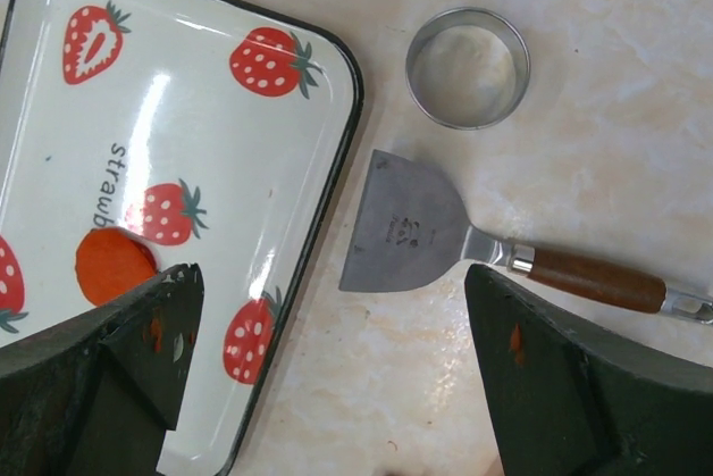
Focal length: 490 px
Input: If the strawberry-printed tray located at x=177, y=100 were slid to the metal scraper, which way would it move in the image, down or up?
Output: Down.
Input: Which horizontal direction in the frame leads the strawberry-printed tray located at x=177, y=100 to the metal scraper?
Output: Right.
Input: Hey, if I nudge the gripper 9.1 cm forward, are the fingertips going to end up past the strawberry-printed tray located at x=177, y=100?
Output: Nope.
